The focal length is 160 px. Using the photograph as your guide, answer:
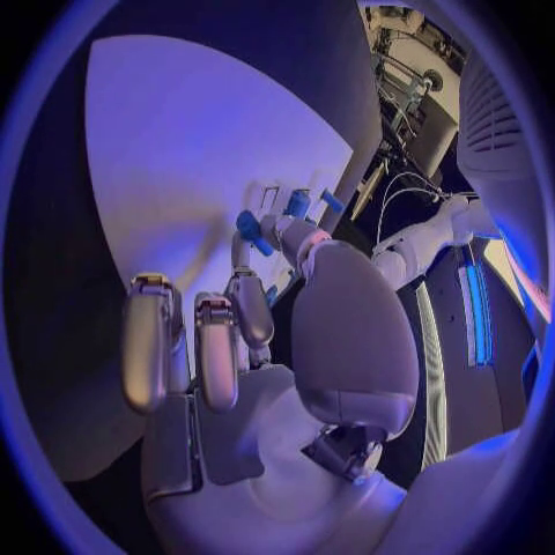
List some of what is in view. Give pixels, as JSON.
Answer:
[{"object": "small blue peg", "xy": [254, 227]}]

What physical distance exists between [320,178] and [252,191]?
0.145 meters

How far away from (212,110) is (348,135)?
249 millimetres

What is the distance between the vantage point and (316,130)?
138 millimetres

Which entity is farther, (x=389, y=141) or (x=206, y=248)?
(x=389, y=141)

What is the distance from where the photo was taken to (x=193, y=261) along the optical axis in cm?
11.9

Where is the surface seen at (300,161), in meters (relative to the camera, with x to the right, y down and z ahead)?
(0.029, -0.101, 0.152)

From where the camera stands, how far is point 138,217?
63 mm

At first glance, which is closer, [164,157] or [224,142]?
[164,157]

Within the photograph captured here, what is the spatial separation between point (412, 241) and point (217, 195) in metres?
0.446

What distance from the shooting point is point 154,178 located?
60mm

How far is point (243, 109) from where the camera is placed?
0.243 feet

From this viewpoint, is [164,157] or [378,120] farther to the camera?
[378,120]

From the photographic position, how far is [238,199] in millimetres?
119

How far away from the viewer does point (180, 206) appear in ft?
0.271

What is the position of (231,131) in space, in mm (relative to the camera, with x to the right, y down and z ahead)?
(-26, -72, 79)

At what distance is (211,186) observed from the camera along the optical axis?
92 millimetres

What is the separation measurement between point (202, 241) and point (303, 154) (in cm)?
12.6
